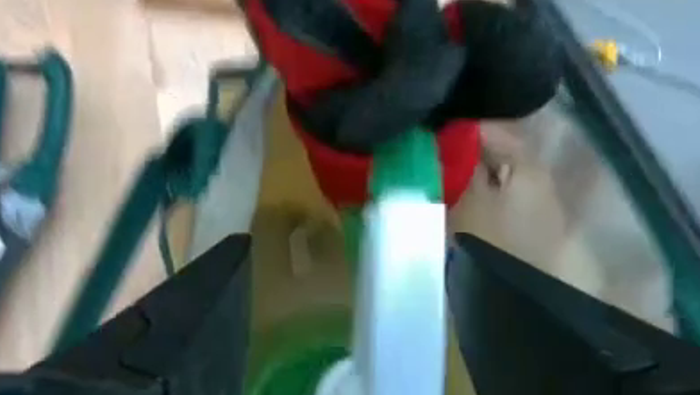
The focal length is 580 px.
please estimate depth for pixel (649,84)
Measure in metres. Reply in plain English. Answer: Pixel (649,84) sits 1.966 m from the camera.
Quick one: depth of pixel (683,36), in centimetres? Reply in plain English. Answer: Pixel (683,36) lies at roughly 219.0 cm from the camera.
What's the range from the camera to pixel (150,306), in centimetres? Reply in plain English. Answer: Pixel (150,306) is at a depth of 7.4 cm.
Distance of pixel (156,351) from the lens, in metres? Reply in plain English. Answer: Seen from the camera, pixel (156,351) lies at a depth of 0.063 m.
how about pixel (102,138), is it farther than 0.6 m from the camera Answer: no
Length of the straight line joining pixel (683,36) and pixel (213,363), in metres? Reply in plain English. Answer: Pixel (683,36) and pixel (213,363) are 2.517 m apart.
